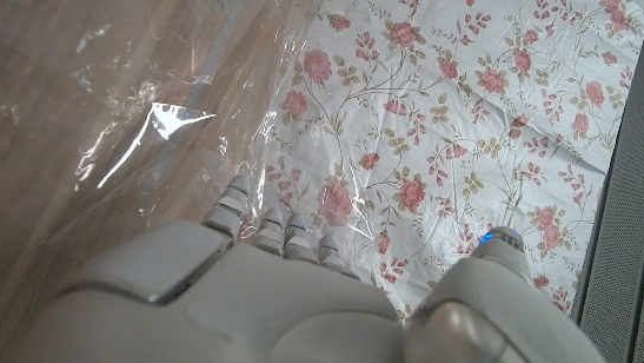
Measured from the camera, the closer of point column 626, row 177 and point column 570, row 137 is point column 570, row 137.
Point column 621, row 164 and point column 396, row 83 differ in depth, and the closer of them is point column 396, row 83.
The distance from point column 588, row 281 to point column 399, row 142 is 1.258 m.
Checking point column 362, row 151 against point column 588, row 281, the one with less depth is point column 362, row 151.
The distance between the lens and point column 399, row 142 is 0.608 m.
